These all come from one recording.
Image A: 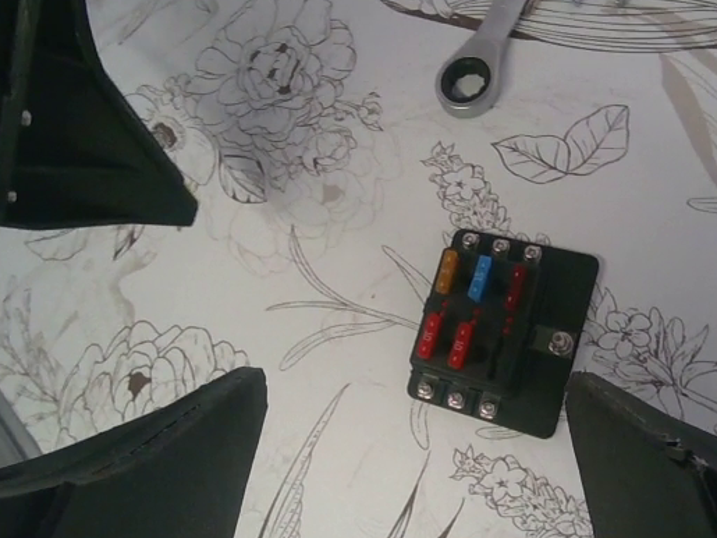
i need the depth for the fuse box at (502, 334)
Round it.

Depth: 24cm.

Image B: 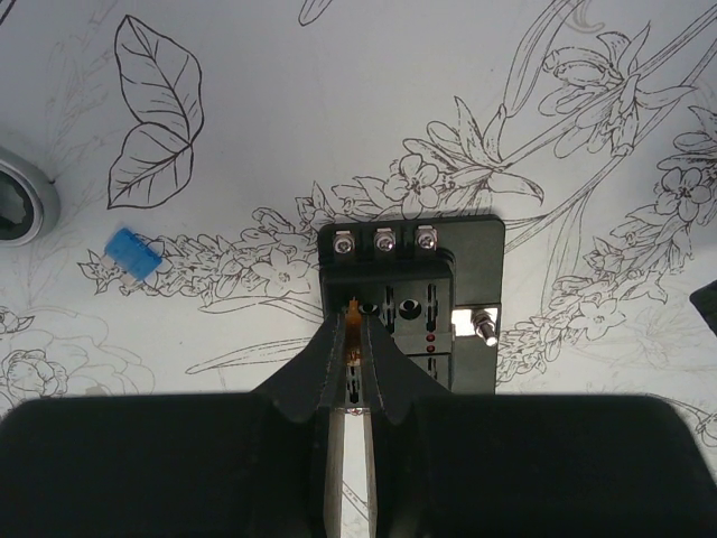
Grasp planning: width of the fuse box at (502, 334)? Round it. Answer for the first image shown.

Just about 7cm.

